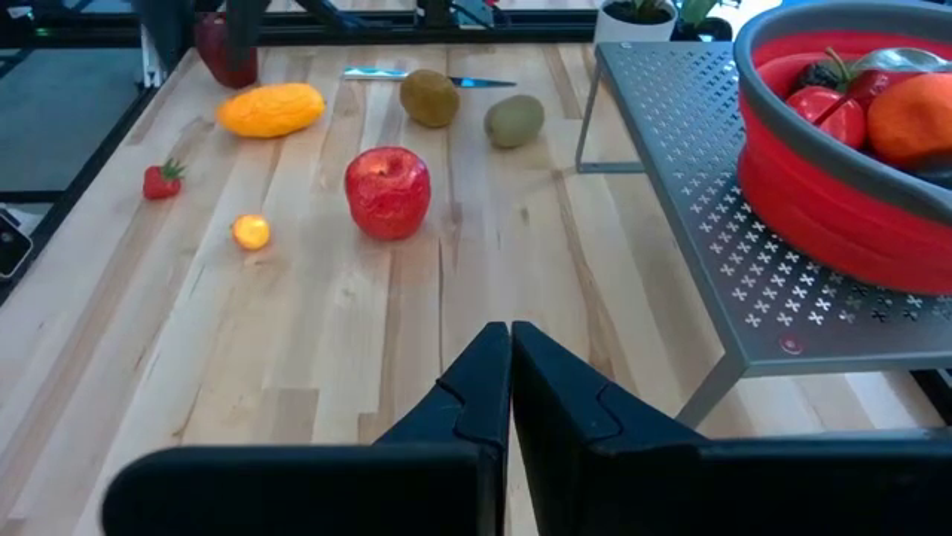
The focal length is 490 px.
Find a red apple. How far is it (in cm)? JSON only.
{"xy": [388, 189], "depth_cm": 39.8}
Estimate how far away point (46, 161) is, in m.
0.52
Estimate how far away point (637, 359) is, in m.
0.37
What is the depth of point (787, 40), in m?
0.29
